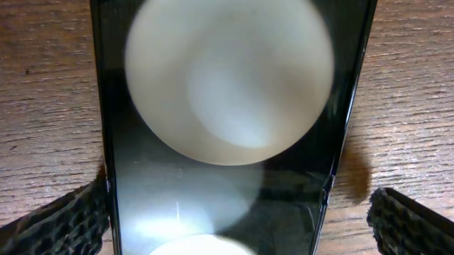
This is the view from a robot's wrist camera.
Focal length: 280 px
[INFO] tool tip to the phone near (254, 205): 0.6 centimeters.
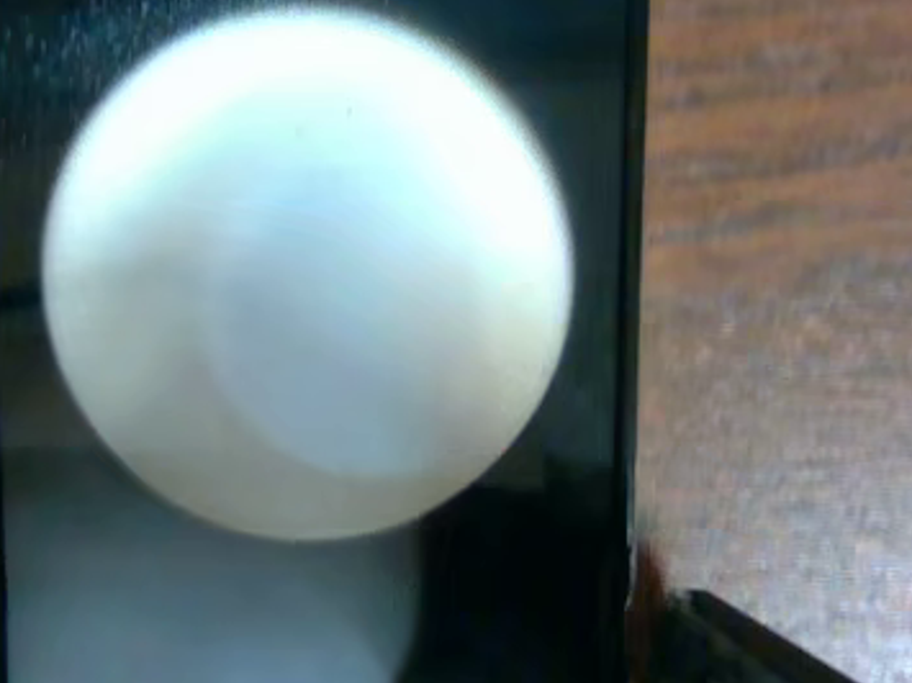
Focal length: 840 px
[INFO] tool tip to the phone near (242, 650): 1.1 centimeters.
